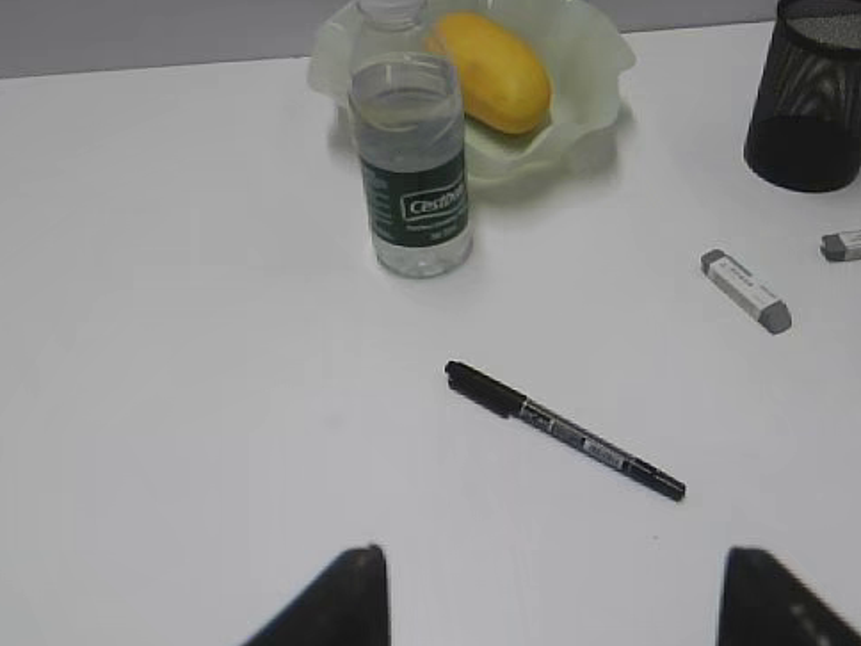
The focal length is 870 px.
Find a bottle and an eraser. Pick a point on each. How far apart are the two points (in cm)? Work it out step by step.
Bottle: pixel (408, 113), depth ≈ 43.7 cm
Eraser: pixel (723, 269), depth ≈ 51.2 cm
Offset across the image ≈ 18.6 cm
Depth offset = 51.2 − 43.7 = 7.5 cm
Total distance = √(offset across the image² + depth offset²) = √(18.6² + 7.5²) = 20.1 cm
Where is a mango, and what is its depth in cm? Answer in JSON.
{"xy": [506, 88], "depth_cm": 57.1}
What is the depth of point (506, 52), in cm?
58.1
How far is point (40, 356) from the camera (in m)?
0.469
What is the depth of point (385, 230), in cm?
48.8
